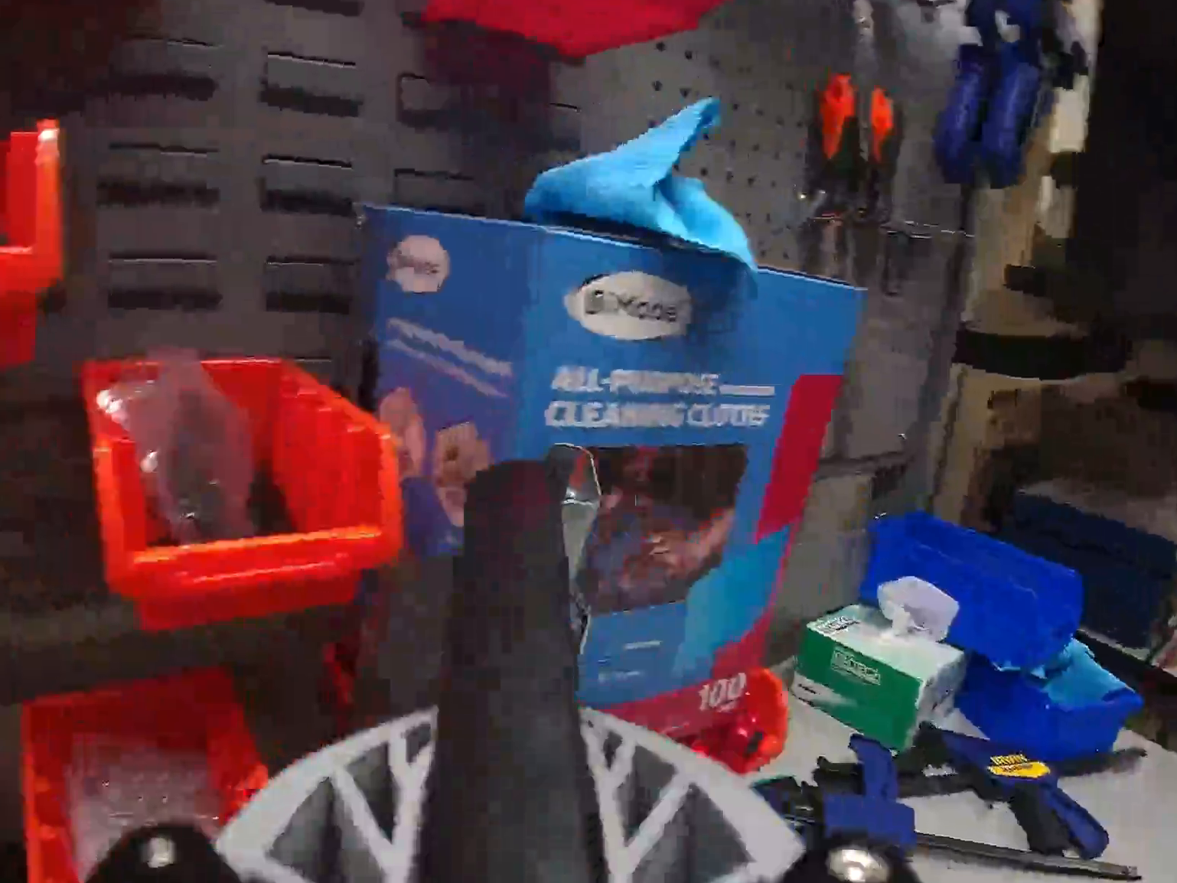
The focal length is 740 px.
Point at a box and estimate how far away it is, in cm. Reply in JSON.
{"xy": [862, 673], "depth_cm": 65.0}
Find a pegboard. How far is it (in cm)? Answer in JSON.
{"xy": [264, 88], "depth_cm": 34.8}
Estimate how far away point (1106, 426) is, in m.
1.03
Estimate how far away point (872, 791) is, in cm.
54.2
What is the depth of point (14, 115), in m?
0.29
